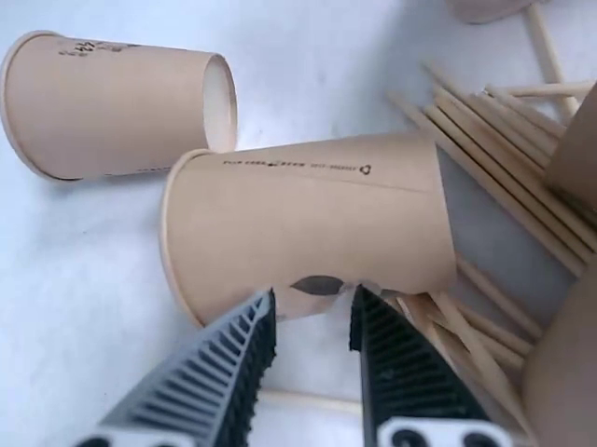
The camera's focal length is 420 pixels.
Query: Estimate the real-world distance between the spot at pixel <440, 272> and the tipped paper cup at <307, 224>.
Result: 43 millimeters
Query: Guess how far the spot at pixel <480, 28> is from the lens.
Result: 205 millimeters
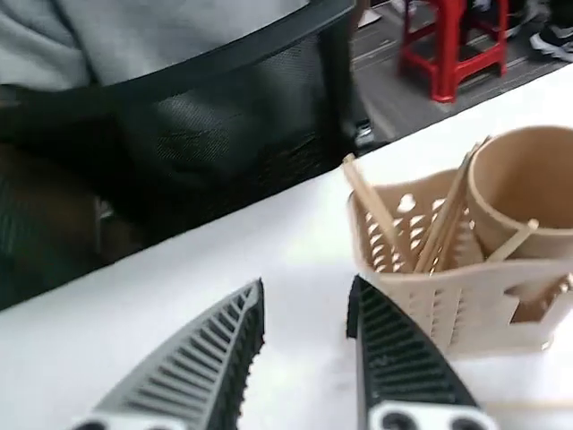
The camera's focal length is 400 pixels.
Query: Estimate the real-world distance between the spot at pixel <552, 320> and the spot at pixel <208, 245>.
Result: 339 millimeters
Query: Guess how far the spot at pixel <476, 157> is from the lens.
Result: 235 millimeters
